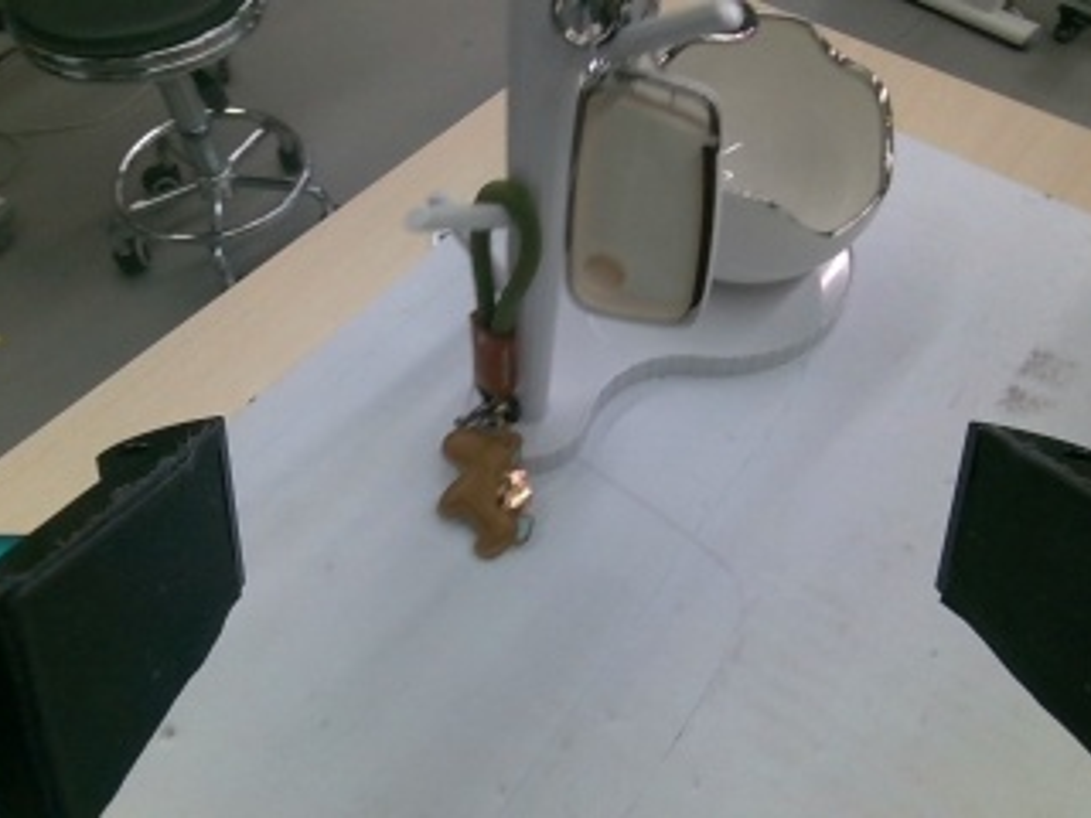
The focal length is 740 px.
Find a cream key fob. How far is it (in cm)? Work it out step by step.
Location: (642, 202)
Edges: (633, 317), (651, 86)
Size in the image = sqrt((651 - 633)**2 + (317 - 86)**2) = 232 px
Real size ~ 6.3 cm
Depth = focal length * real size / size in the image = 740 * 6.3 / 232 = 20.1 cm
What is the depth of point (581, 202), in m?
0.203
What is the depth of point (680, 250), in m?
0.199
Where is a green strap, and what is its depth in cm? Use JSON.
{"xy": [509, 257], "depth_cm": 24.5}
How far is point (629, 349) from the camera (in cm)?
35.8
